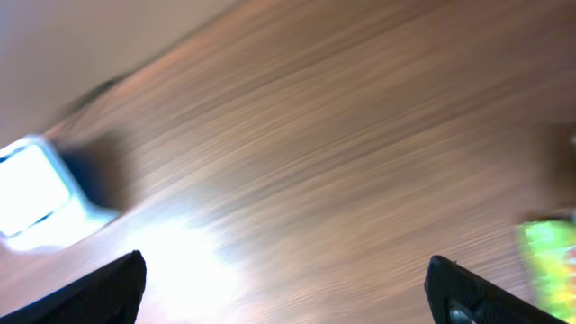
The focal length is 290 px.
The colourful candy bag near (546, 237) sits 27 cm from the camera.
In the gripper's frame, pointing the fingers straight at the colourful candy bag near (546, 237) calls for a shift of 24 cm to the right and 10 cm down.
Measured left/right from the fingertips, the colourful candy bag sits 24 cm to the right.
